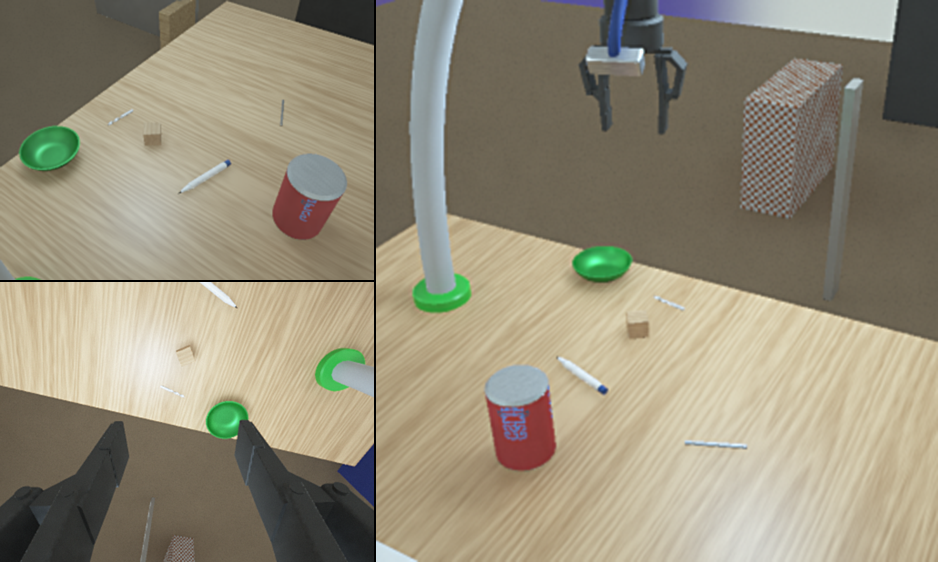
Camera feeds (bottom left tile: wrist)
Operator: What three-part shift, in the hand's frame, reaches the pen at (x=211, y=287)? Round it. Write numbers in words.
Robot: Right: six centimetres / up: ten centimetres / forward: thirty-two centimetres
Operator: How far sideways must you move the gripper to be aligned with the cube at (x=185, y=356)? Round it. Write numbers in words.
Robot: Right: one centimetre
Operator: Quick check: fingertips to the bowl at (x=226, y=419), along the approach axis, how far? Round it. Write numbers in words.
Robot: Thirty-one centimetres
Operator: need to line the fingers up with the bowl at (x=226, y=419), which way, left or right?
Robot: Right
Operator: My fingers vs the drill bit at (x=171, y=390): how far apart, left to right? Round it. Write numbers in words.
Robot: Left: two centimetres
